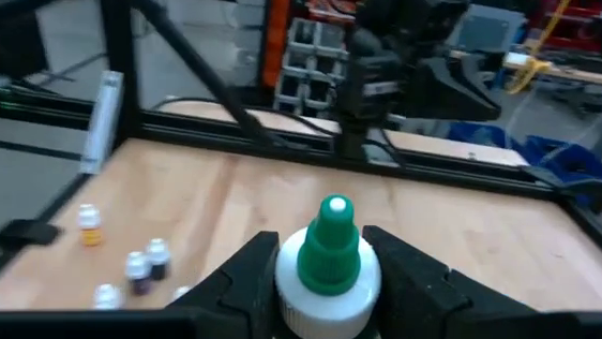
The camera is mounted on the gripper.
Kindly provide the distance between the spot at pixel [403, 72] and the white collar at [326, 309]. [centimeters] 31.9 cm
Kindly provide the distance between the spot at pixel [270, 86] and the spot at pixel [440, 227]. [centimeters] 216.3 cm
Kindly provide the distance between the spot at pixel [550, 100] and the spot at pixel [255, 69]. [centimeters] 325.9 cm
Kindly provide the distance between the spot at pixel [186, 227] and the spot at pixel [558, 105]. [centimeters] 434.6 cm
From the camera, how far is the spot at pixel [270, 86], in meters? 2.502 m
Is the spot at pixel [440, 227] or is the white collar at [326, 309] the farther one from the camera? The spot at pixel [440, 227]
